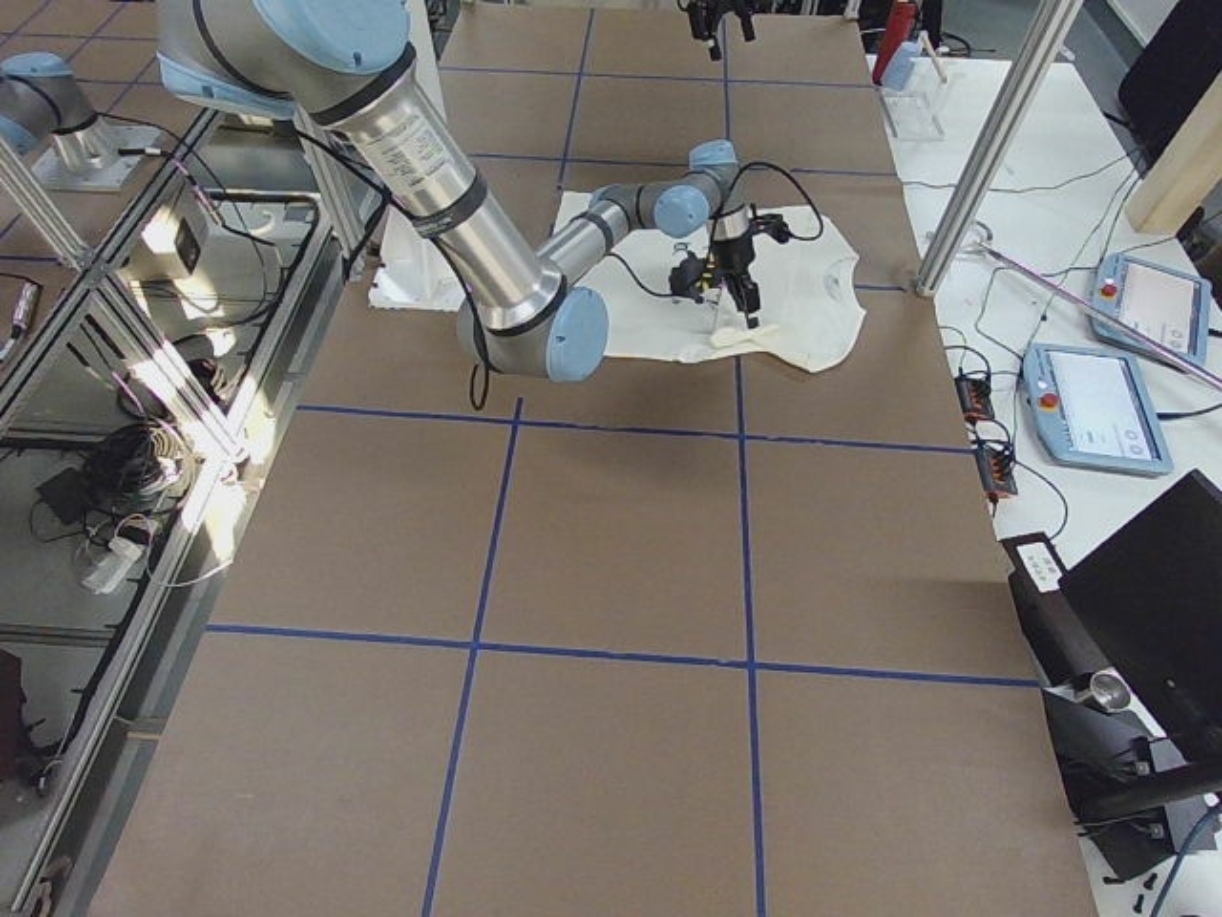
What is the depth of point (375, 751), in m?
0.937
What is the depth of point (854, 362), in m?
1.337
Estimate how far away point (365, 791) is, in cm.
90.9
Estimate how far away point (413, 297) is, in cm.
141.1
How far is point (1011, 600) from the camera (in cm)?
107.3
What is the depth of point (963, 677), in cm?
99.4
